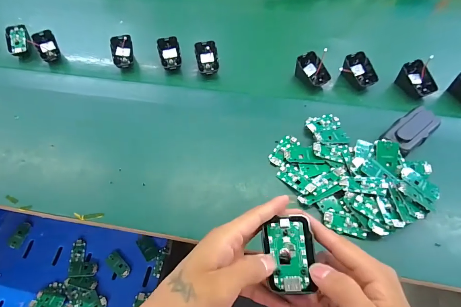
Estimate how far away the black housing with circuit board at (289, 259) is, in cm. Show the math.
Opposite edges: (286, 216), (291, 295)
True span ≈ 7.0 cm
Apparent span = √((291 − 286)² + (295 − 216)²) = 79 px
Focal length ≈ 290 px
Depth = focal length × true span ÷ apparent span = 290 × 7.0 ÷ 79 = 25.7 cm
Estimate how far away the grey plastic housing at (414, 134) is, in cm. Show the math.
Opposite edges: (400, 151), (436, 116)
True span ≈ 8.3 cm
Apparent span = √((436 − 400)² + (151 − 116)²) = 50 px
Depth = focal length × true span ÷ apparent span = 290 × 8.3 ÷ 50 = 48.1 cm
